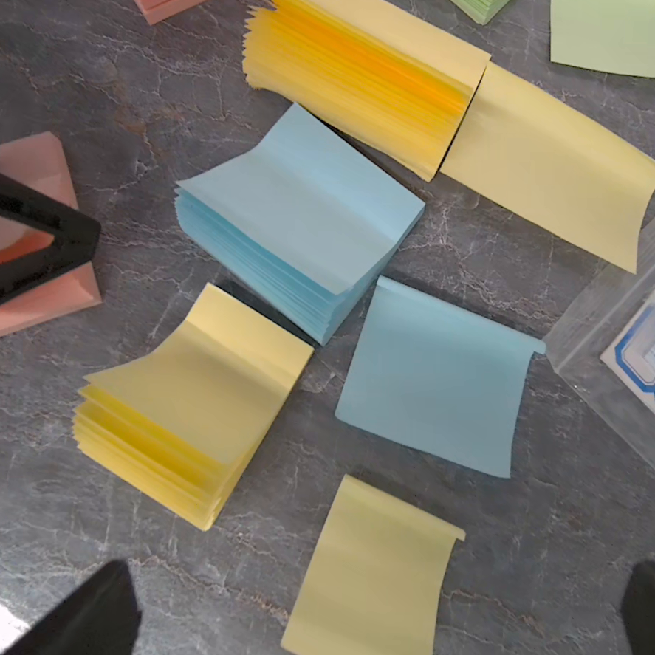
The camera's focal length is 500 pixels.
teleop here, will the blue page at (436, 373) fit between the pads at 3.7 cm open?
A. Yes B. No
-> B.
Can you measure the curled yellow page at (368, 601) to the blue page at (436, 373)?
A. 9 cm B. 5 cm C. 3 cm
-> A.
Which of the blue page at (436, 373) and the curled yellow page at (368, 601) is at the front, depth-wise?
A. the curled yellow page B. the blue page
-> A.
